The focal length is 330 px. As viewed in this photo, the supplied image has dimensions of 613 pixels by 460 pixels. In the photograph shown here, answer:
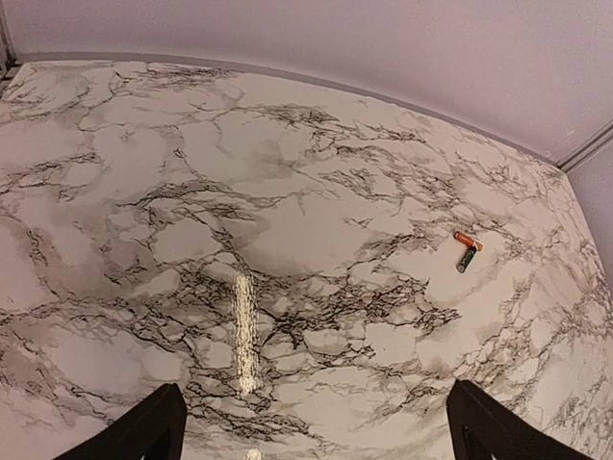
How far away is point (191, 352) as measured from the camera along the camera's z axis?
225 mm

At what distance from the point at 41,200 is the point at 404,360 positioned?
37.0cm

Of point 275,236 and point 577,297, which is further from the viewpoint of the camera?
point 577,297

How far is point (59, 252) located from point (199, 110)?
0.209 meters

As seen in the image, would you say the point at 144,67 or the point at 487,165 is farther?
the point at 487,165

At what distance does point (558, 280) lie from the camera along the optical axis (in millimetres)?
429

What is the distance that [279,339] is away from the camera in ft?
0.831

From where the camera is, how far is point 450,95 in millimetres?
498

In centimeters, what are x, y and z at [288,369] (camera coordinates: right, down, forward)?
(-1.5, 11.1, 24.4)

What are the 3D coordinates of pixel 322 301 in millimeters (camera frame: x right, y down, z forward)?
(14, 63, 281)

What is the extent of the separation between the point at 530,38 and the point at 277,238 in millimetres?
508

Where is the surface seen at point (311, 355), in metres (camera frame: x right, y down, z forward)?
(0.004, 0.104, 0.255)

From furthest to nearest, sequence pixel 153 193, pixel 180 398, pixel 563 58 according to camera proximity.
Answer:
pixel 563 58, pixel 153 193, pixel 180 398

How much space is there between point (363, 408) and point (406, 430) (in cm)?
5.2

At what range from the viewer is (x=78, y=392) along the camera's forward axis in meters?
0.179

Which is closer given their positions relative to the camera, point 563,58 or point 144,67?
point 144,67

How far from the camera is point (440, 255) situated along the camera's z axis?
353mm

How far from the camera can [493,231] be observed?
1.347 feet

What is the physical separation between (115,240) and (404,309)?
274 mm

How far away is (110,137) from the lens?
28.1 cm

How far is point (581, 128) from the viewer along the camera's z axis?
21.91 inches

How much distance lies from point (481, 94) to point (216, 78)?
450 mm

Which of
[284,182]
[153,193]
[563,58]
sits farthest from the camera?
[563,58]
